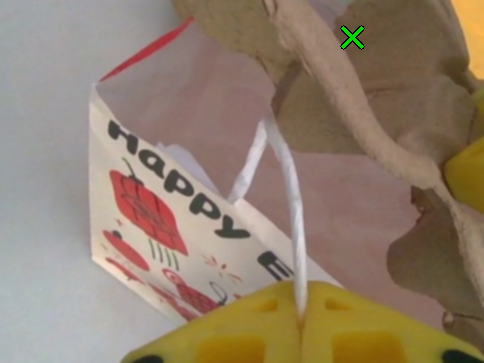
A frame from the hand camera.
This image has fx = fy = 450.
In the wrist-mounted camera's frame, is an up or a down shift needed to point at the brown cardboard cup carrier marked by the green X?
Up
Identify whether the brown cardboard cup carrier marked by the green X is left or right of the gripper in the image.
Right
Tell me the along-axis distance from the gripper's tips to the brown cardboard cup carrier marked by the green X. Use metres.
~0.109 m
